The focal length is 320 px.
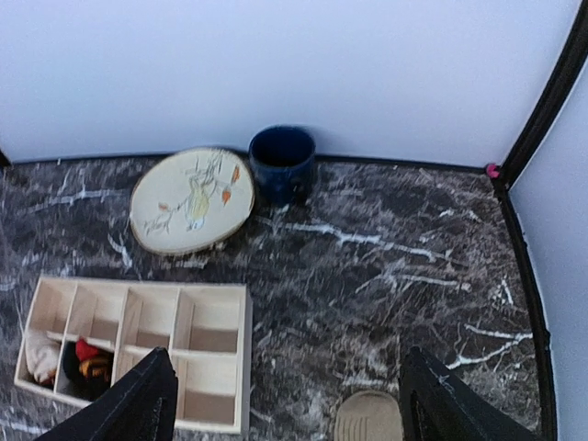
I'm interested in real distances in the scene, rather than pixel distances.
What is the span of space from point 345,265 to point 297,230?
86 millimetres

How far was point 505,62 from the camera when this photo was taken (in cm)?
34.4

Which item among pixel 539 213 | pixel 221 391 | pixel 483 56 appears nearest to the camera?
pixel 221 391

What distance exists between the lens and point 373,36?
1.168ft

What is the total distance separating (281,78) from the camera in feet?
1.40

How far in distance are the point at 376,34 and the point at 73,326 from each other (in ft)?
1.78

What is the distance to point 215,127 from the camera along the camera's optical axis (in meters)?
0.51

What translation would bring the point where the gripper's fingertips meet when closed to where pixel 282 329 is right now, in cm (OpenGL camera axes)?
(-0.4, -7.9, -27.0)

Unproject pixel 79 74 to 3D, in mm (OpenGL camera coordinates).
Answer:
(-348, 245, -413)

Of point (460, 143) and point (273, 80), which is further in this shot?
point (460, 143)

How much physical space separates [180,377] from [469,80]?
55.7 centimetres

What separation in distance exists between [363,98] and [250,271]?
0.30m

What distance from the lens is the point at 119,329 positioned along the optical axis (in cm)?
31.4

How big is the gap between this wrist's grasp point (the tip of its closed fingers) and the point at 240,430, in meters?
0.22

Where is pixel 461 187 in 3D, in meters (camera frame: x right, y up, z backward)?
(0.300, 0.055, -0.477)

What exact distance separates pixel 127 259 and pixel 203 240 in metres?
0.13

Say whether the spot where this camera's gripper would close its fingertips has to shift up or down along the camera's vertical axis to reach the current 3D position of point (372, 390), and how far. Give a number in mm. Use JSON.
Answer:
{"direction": "down", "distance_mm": 142}

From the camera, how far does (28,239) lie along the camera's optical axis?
452 mm

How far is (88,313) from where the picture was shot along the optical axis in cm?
35.5

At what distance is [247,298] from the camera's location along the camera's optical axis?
0.34 m

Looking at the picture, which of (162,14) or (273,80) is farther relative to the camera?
(273,80)

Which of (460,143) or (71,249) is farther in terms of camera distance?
(460,143)

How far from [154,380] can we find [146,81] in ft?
1.58

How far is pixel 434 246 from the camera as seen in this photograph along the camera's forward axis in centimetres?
41.6

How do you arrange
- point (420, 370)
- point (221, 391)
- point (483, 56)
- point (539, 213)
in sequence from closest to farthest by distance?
point (420, 370), point (221, 391), point (483, 56), point (539, 213)

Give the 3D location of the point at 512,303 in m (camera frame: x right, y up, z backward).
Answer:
(0.322, -0.118, -0.356)

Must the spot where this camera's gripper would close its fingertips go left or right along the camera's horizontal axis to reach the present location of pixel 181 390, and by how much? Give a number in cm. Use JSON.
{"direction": "left", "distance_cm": 12.0}
